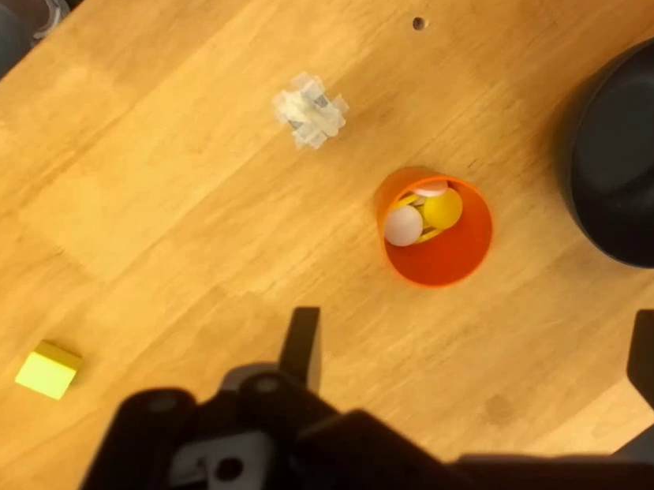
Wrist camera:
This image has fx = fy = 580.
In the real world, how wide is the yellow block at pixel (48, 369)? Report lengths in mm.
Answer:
about 37 mm
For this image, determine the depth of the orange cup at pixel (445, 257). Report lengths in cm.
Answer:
about 41.2 cm
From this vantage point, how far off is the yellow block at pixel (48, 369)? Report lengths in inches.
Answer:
about 17.2 in
